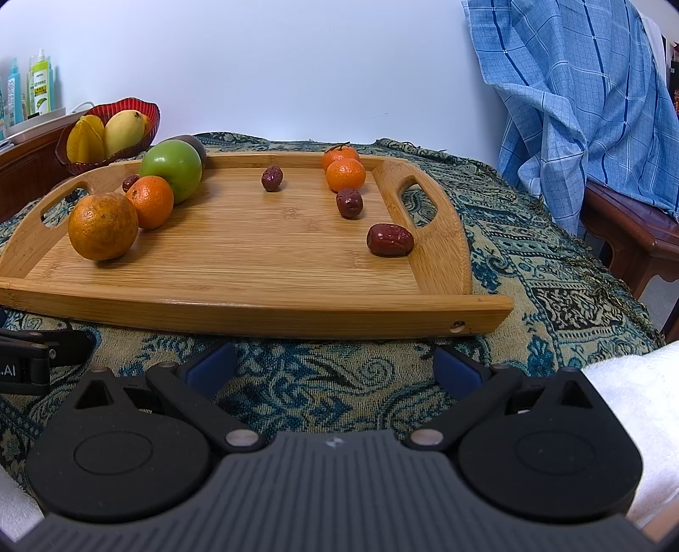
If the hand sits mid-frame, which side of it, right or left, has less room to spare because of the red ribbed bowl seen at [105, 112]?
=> Left
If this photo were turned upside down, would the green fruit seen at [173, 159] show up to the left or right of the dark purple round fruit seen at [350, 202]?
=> Right
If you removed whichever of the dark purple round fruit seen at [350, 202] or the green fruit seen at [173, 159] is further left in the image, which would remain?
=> The dark purple round fruit
